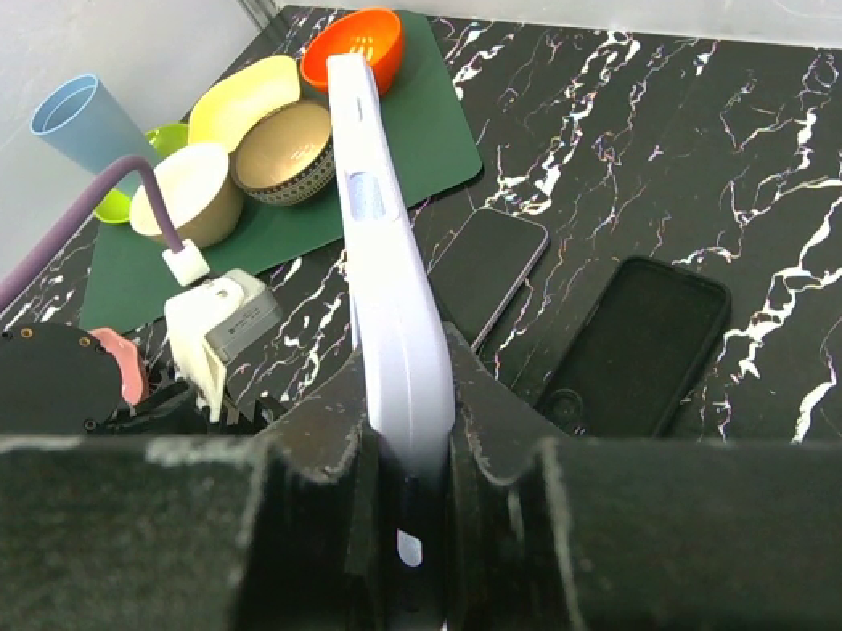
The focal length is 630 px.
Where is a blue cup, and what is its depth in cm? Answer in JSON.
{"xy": [81, 118], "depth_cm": 63.1}
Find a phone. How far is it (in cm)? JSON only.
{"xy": [641, 349], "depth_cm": 40.0}
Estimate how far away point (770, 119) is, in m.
0.465
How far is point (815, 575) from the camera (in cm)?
3.0
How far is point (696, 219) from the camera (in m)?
0.441
